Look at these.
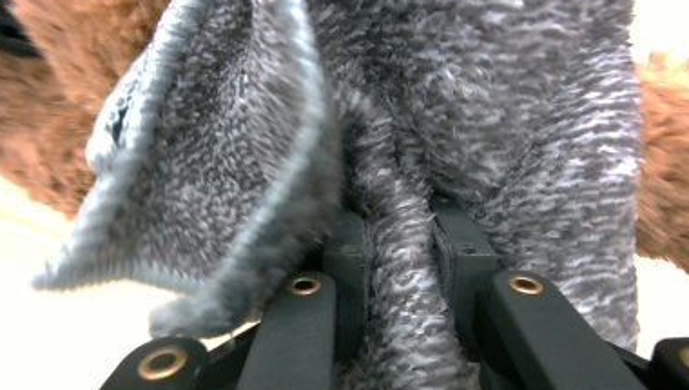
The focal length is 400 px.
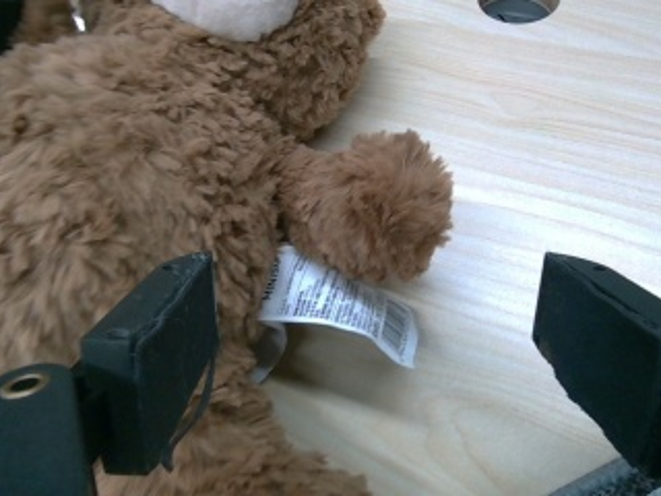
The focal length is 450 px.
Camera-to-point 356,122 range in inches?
10.1 inches
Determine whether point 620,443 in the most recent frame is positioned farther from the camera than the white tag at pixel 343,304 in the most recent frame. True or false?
false
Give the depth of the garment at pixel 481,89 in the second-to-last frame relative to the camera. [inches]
3.3 inches
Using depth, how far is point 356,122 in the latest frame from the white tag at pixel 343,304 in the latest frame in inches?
4.9 inches
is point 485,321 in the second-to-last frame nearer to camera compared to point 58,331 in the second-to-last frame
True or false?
true
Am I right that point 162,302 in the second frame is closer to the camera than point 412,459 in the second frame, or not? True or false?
true
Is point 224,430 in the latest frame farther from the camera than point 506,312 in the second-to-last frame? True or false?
true
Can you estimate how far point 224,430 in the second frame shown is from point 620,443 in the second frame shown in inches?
4.4 inches
